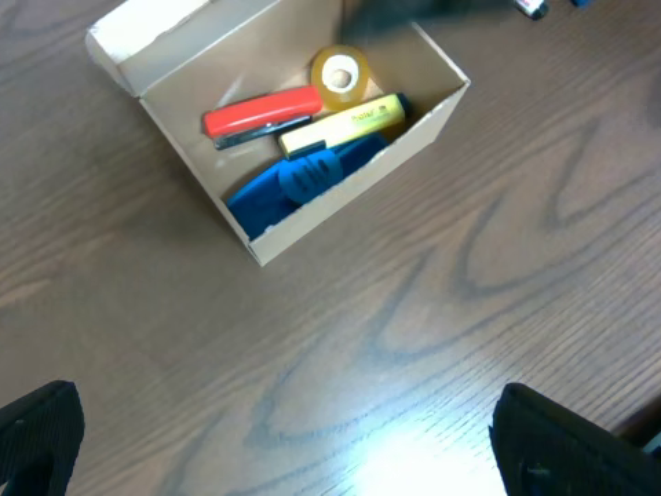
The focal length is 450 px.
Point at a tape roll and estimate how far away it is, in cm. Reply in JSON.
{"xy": [342, 73], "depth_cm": 40.2}
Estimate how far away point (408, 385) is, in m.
0.36
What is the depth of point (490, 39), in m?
0.42
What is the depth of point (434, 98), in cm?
34.3
